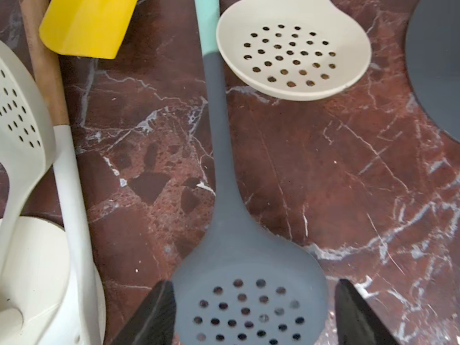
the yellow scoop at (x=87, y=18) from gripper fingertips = 0.225 metres
